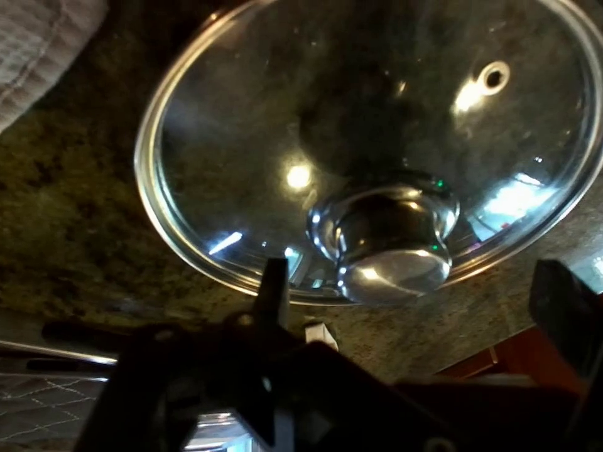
Q1. which one is more distant the stone desk near (61, 250) or the point at (63, 392)
(a) the stone desk near (61, 250)
(b) the point at (63, 392)
A1. b

Q2. Is the point at (393, 131) less than 0.4 m away from where the picture was taken?
(a) No
(b) Yes
A2. b

Q3. What's the range from the camera to the point at (467, 130)?
(a) 0.19 m
(b) 0.35 m
A3. a

Q4. Compute the depth of the point at (106, 318) in camera coordinates.
(a) 0.64 m
(b) 0.29 m
A4. b

Q5. What's the depth of the point at (117, 365) in this frame?
(a) 0.20 m
(b) 0.10 m
A5. b

Q6. Could you figure out which of the point at (428, 157) and the point at (353, 290) is farther away?
(a) the point at (428, 157)
(b) the point at (353, 290)
A6. a

